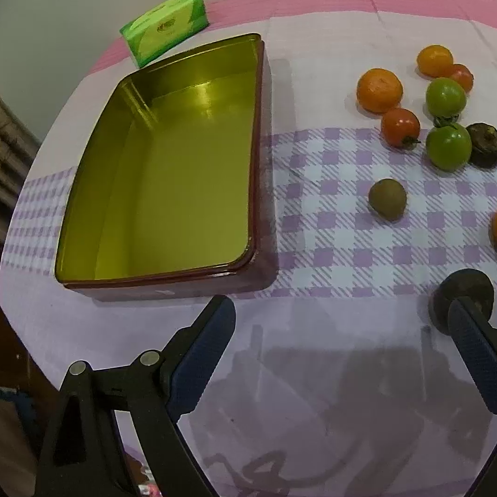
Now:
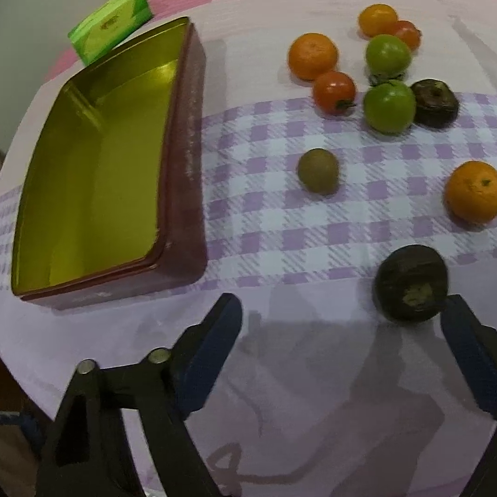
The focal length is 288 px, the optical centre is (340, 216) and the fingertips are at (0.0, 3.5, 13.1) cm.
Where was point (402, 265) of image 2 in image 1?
[461, 286]
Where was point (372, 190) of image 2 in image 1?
[431, 220]
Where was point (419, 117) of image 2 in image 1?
[472, 157]
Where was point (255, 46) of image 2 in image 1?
[321, 71]
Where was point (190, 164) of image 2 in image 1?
[267, 178]
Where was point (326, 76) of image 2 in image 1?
[395, 112]
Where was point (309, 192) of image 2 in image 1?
[377, 216]
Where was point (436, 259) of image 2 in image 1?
[486, 282]
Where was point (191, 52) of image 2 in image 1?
[263, 69]
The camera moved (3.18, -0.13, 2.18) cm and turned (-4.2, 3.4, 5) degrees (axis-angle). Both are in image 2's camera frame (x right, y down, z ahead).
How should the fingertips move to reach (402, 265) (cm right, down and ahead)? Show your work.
In image 1: (461, 286)
Lens distortion: too large to triangulate
Depth ≈ 13.0 cm
Right of the camera = (x − centre x) × depth / focal length = (402 − 340) × 13.0 / 288 = 2.8 cm
Down from the camera = (y − centre y) × depth / focal length = (265 − 216) × 13.0 / 288 = 2.2 cm
From the fingertips = (right, down, depth) − fingertips = (2.8, 2.2, 13.0) − (0.0, 3.5, 13.1) = (2.8, -1.3, -0.1) cm
Between the fingers? maybe
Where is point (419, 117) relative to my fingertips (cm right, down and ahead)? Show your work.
In image 1: (472, 157)
Lens distortion: too large to triangulate
Depth ≈ 18.6 cm
Right of the camera ≈ 5.5 cm
Down from the camera ≈ -6.9 cm
From the fingertips = (right, down, depth) − fingertips = (5.5, -6.9, 18.6) − (0.0, 3.5, 13.1) = (5.5, -10.4, 5.5) cm
Between the fingers? no
